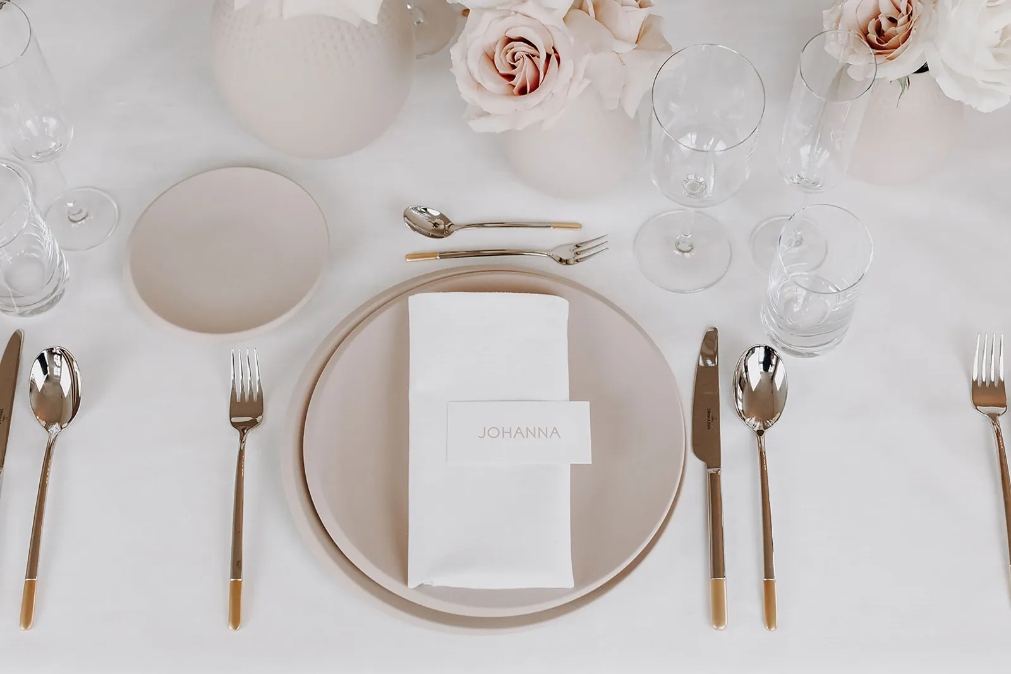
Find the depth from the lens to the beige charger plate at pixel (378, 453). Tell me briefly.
Around 77.4 centimetres.
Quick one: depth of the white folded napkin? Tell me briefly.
Its depth is about 74.2 centimetres.
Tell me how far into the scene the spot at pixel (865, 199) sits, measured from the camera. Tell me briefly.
The depth is 89.0 centimetres.
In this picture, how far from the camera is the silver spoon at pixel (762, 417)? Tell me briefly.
Estimated at 80.1 centimetres.
